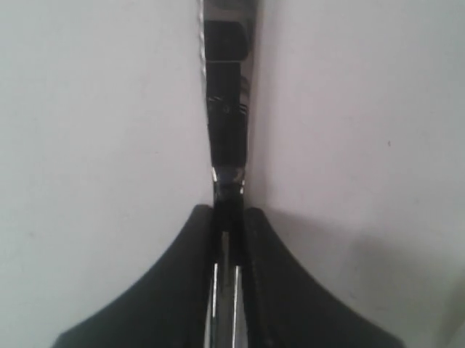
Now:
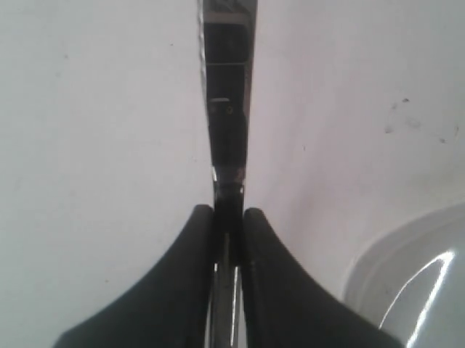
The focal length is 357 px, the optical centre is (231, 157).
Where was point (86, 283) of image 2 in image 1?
[47, 321]
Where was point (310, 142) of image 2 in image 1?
[410, 76]
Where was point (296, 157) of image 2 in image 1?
[382, 106]
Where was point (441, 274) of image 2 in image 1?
out of view
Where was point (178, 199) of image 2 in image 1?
[177, 190]
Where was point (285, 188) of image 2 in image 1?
[360, 161]
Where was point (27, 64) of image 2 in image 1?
out of view
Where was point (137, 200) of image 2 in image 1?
[108, 196]
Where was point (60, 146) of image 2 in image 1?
out of view
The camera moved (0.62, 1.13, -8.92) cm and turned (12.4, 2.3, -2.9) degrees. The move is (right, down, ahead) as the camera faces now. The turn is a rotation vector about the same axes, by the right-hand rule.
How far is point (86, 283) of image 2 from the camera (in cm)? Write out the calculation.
Same point in image 1: (47, 321)
Lens distortion: small
Without the rotation = (47, 321) rotated by (-12.4, -2.3, 2.9) degrees = (-10, 420)
Shift in y = 420 - 283 = 137 px
Pixels from centre = 420 - 157 = 263 px
Depth = (focal length · move down - pixels from centre · move ahead) / shift = (357 · 1.13 - 263 · (-8.92)) / 137 = (403.41 - (-2345.96)) / 137 = 2749.37 / 137 = 20.1 cm
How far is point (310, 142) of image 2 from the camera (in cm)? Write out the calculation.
Same point in image 1: (410, 76)
Lens distortion: small
Without the rotation = (410, 76) rotated by (-12.4, -2.3, 2.9) degrees = (390, 164)
Shift in x = 390 - 310 = 80 px
Pixels from centre = 390 - 231 = 159 px
Depth = (focal length · move right - pixels from centre · move ahead) / shift = (357 · 0.62 - 159 · (-8.92)) / 80 = (221.34 - (-1418.28)) / 80 = 1639.62 / 80 = 20.5 cm
